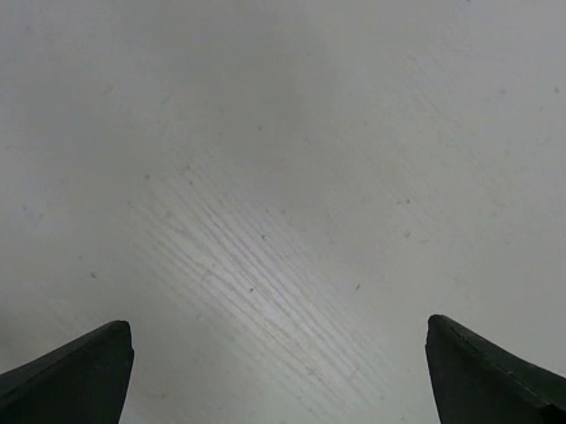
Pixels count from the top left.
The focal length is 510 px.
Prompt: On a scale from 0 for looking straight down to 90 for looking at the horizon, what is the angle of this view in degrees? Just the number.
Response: 21

